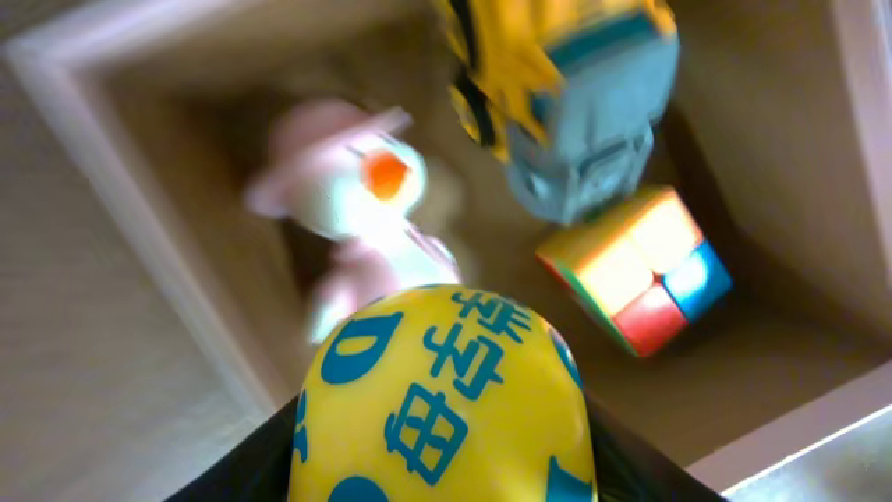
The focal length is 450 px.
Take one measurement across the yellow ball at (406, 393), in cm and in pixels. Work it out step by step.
True size ≈ 4.8 cm
Endpoints: (301, 393), (581, 393)
Size in the image = 581 − 301 = 280 px
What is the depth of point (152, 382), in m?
0.21
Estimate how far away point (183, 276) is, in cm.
11.4
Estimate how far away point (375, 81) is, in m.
0.20
